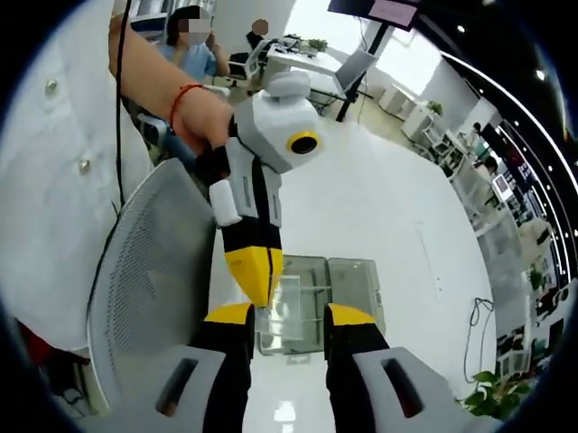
What's the camera depth reading for point <406, 127>? Use feet. A rough figure will do. Reply in plain English. The camera sees point <406, 127> at a depth of 10 ft.
From this vantage point, how far off is point <405, 127>? Use feet. A rough figure will do. Reply in plain English. Point <405, 127> sits 10 ft from the camera.
What is the distance between the camera and point <391, 120>? Use feet. A rough figure will do. Reply in plain English. From the viewpoint of this photo, point <391, 120> is 11 ft away.
From the viewpoint of this shot, is point <183, 170> under 0.5 ft away? (yes/no) no
Point <443, 166> — depth? Use feet. A rough figure will do. Reply in plain English. Point <443, 166> appears at a camera distance of 9 ft.
Give the 3D distance separating point <406, 127> and point <257, 66>. Use feet. A rough figure will do. Reply in plain English. Measured point to point, point <406, 127> and point <257, 66> are 10 ft apart.
Point <257, 66> — depth? Use feet. A rough figure will do. Reply in plain English. The camera is separated from point <257, 66> by 6 ft.
